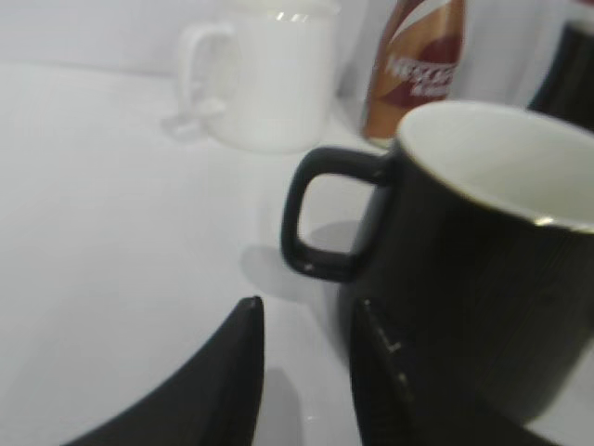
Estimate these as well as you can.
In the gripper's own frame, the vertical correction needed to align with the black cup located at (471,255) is 22 millimetres up.
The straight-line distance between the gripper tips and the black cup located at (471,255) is 48 millimetres.
